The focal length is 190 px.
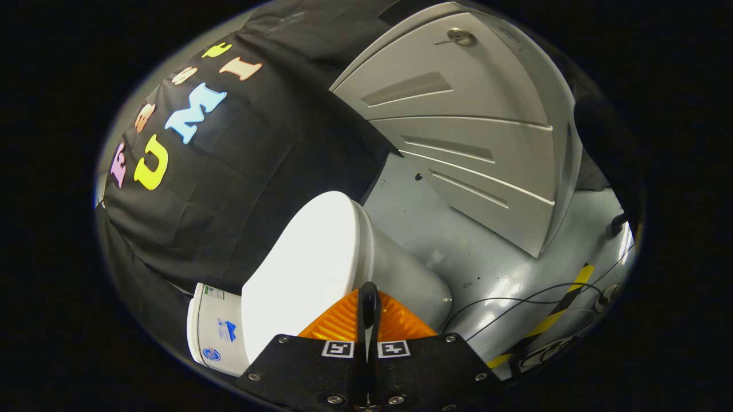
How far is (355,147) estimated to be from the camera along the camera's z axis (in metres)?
1.07

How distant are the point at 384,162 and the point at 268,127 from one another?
2.540 feet

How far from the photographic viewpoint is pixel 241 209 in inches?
32.55

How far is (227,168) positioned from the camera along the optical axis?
2.395ft

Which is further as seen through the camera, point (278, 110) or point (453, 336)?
point (278, 110)

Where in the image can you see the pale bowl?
(409, 283)

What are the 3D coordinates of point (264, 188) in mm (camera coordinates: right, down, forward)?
(-560, -151, 863)

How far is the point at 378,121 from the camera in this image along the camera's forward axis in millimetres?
342

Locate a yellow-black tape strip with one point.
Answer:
(564, 306)

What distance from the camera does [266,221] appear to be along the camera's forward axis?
913mm

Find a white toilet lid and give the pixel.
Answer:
(303,269)

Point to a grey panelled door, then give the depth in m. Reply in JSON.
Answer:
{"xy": [469, 131], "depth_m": 0.167}

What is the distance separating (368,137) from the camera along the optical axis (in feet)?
3.61

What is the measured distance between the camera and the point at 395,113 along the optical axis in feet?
0.83

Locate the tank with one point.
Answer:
(216, 335)

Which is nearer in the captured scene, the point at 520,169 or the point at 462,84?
the point at 462,84

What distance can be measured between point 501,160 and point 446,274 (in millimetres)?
428

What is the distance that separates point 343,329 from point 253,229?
101.8cm

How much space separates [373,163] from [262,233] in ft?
2.73

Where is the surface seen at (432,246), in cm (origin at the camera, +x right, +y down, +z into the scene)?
(19.4, 12.1, 56.7)

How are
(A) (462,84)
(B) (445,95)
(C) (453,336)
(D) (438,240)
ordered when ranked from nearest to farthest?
(C) (453,336), (A) (462,84), (B) (445,95), (D) (438,240)

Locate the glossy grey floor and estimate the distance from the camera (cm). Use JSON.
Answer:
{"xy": [475, 257], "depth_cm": 45.5}

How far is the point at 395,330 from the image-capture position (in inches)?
3.37
